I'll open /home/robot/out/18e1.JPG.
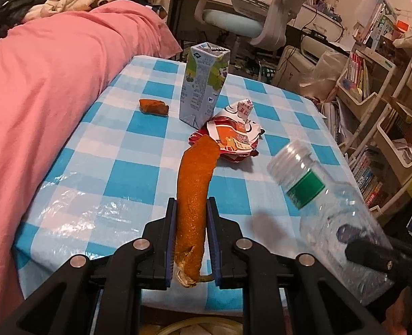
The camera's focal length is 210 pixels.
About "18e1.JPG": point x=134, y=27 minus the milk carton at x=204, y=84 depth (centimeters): 22
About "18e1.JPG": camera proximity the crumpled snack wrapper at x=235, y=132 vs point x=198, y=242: point x=198, y=242
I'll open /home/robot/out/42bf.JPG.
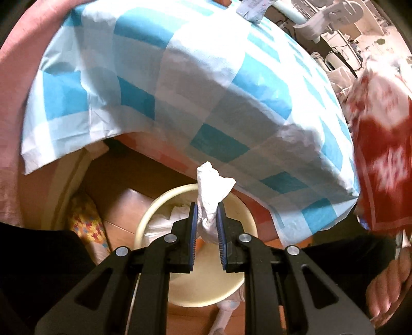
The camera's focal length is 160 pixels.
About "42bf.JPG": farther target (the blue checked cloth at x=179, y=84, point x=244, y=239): blue checked cloth at x=179, y=84
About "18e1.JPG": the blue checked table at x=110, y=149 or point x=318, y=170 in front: point x=318, y=170
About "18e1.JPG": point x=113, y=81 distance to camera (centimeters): 33
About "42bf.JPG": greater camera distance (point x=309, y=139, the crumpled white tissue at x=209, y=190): point x=309, y=139
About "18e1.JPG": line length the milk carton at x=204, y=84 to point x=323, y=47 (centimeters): 108
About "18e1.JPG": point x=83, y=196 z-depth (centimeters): 19
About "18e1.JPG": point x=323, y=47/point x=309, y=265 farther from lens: point x=323, y=47
